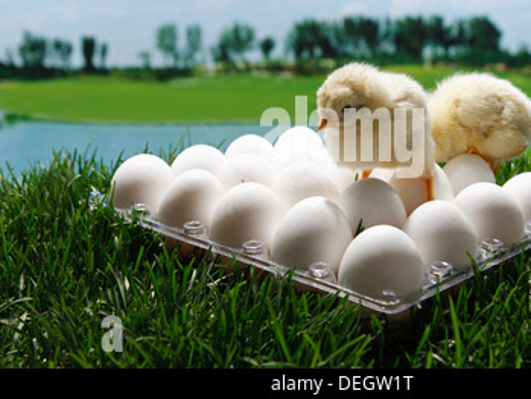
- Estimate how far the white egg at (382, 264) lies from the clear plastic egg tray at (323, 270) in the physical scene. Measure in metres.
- Roughly 0.039 metres
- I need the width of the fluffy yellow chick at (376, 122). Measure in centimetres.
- Roughly 6.6 centimetres
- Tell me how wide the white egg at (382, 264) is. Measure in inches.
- Roughly 1.8 inches
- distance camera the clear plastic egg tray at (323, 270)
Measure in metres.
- Roughly 0.599 metres
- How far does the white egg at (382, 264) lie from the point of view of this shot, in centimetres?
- Roughly 57.8 centimetres
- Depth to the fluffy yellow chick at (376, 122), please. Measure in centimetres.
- Roughly 62.8 centimetres
